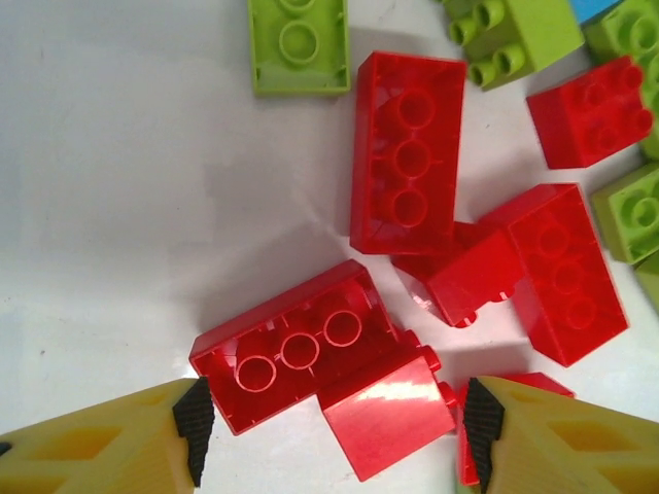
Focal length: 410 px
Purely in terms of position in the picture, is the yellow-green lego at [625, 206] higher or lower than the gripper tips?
higher
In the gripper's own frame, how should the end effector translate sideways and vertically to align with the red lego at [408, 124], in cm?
right: 2.3 cm; up: 5.1 cm
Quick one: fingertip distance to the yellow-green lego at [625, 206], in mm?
149 mm
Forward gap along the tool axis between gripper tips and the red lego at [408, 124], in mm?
66 mm
